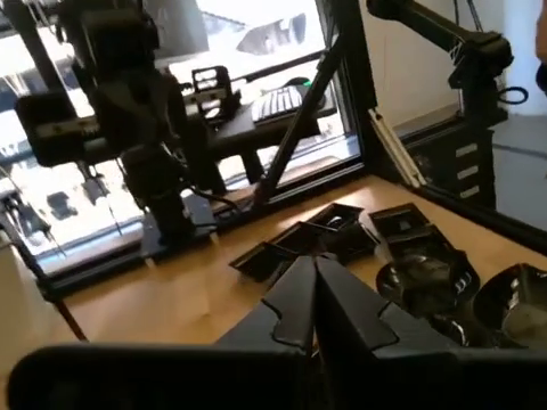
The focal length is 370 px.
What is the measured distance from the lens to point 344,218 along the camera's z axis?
51.4 centimetres

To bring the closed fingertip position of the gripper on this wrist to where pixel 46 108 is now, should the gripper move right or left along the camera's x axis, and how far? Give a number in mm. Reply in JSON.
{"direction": "left", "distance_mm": 215}

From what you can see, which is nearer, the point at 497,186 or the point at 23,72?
the point at 497,186

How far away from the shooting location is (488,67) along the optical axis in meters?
0.64

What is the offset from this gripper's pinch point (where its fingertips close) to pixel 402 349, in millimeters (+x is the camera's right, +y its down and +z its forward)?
(9, 2, -54)

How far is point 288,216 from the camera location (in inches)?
23.39

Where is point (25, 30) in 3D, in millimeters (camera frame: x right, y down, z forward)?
(-645, -456, 960)

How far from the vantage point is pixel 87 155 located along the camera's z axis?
355 mm

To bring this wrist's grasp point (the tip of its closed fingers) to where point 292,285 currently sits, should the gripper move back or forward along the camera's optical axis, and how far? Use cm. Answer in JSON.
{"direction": "back", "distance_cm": 2.7}

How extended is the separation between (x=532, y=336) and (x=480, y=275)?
10.1cm

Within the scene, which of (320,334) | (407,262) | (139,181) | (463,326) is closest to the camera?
(320,334)

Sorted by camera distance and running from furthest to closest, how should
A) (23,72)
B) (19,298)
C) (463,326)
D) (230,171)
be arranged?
(23,72) → (230,171) → (19,298) → (463,326)

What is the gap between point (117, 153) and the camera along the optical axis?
1.193 ft

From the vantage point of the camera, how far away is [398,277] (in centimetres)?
34.9

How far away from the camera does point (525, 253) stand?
0.36 meters

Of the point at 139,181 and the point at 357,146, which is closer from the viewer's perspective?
the point at 139,181

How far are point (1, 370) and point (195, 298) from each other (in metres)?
0.24

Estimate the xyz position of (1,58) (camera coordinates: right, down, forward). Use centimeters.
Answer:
(-187.2, -101.0, 254.0)

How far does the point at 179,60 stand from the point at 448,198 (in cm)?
92.9

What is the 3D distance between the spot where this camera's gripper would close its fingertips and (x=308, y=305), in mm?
37

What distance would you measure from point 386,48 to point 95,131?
8.344 ft

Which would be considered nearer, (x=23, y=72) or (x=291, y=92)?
(x=291, y=92)

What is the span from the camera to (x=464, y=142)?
67.1 cm

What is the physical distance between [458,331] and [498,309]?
1.70 inches

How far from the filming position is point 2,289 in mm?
430

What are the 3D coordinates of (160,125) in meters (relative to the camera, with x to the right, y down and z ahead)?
(-0.102, -0.071, 0.334)

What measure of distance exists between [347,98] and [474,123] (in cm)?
24.8
